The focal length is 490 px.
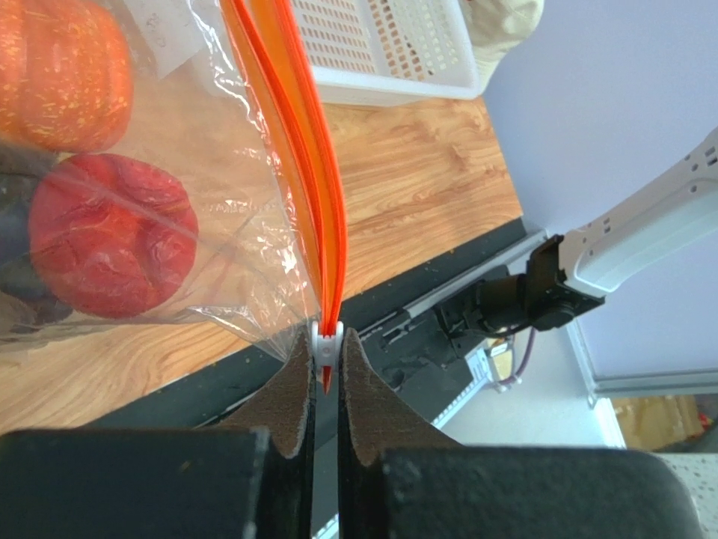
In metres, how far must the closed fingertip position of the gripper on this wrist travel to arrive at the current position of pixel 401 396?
0.359

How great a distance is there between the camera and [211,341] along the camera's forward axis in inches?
13.92

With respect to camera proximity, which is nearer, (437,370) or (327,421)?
(327,421)

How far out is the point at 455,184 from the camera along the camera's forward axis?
68.0 centimetres

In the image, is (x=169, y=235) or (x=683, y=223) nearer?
(x=169, y=235)

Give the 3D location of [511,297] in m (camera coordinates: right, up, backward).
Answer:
(0.179, -0.033, -0.583)

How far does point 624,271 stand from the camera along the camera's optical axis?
0.480 metres

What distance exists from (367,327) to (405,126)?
0.279 meters

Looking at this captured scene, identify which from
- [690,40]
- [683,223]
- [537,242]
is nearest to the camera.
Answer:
[683,223]

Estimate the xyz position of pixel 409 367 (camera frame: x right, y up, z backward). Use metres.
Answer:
(0.052, -0.102, -0.509)

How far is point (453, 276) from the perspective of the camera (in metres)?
0.624

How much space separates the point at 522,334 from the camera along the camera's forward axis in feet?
2.344

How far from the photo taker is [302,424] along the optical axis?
3.02 inches

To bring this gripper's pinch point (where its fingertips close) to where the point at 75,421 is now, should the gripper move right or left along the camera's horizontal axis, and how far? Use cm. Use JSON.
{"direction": "left", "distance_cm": 15.9}

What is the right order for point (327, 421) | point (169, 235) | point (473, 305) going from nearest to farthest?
point (327, 421), point (169, 235), point (473, 305)

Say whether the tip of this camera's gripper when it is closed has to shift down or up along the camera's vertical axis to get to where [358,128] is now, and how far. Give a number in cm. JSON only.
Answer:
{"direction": "up", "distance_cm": 17.9}

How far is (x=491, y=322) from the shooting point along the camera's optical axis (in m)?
0.603

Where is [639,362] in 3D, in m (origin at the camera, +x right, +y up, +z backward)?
(0.463, -0.154, -0.823)

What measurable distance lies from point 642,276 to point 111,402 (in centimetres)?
77.5

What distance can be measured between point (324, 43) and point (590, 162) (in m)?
0.482

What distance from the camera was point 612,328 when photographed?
2.732 feet

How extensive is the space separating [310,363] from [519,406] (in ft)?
2.024

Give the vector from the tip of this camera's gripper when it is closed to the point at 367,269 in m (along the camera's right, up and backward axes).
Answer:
(0.017, 0.021, -0.355)

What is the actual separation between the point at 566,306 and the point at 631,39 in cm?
43.8

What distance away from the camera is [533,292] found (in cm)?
55.1

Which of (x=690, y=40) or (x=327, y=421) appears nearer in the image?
(x=327, y=421)

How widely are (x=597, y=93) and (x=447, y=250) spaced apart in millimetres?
364
